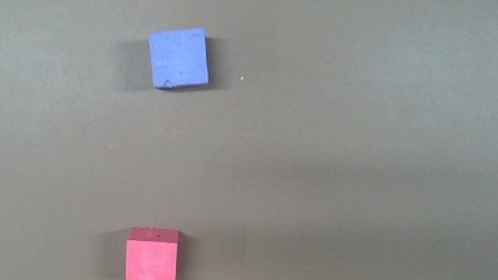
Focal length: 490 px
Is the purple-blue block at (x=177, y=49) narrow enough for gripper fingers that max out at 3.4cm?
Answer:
No
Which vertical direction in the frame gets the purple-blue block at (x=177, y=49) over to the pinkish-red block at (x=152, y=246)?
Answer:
Down
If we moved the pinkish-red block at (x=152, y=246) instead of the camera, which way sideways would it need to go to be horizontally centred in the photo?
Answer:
Right
